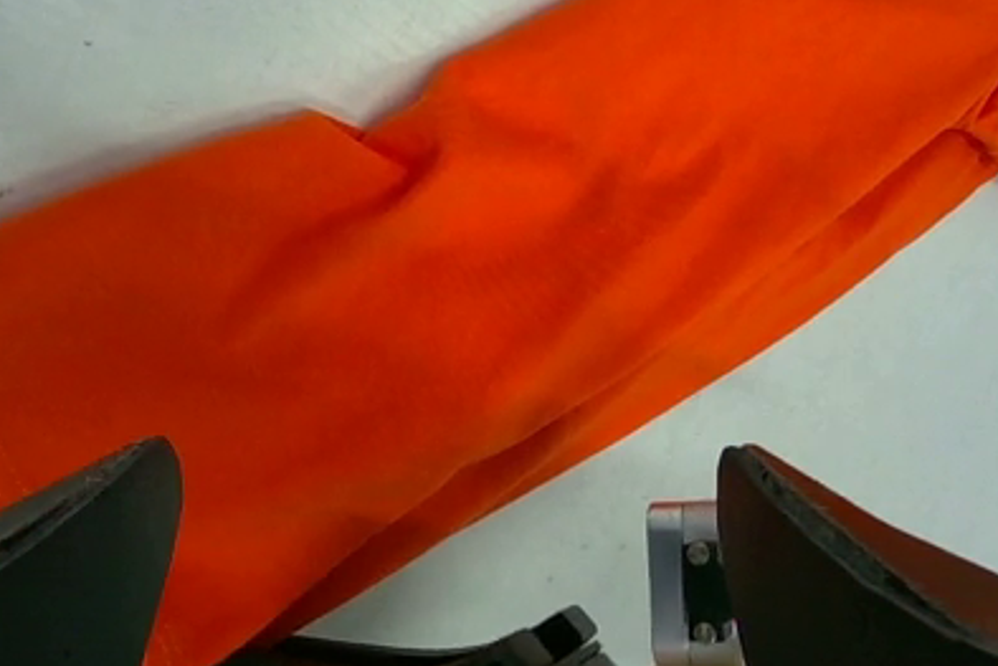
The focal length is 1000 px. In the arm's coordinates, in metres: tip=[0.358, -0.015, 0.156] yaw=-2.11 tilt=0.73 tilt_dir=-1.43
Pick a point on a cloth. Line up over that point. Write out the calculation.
Cloth: pixel (378, 327)
Spot straight below the gripper: (165, 220)
Gap right in the picture ≈ 0.056 m
Gap up in the picture ≈ -0.041 m
Picture right, in the arm's axes = (cos(yaw), sin(yaw)) = (cos(-2.11), sin(-2.11)) = (-0.513, -0.858)
Picture up, in the arm's axes = (-sin(yaw), cos(yaw)) = (0.858, -0.513)
Move = gap right × picture right + gap up × picture up = 0.056 × (-0.513, -0.858) + (-0.041) × (0.858, -0.513) = (-0.064, -0.027) m
New position = tip + move = (0.358, -0.015) + (-0.064, -0.027) = (0.294, -0.042) m
Length of the move = √((-0.064)² + (-0.027)²) = 0.069 m
Lined up to begin with (within 0.02 m)? 0.069 ≥ 0.02, so no
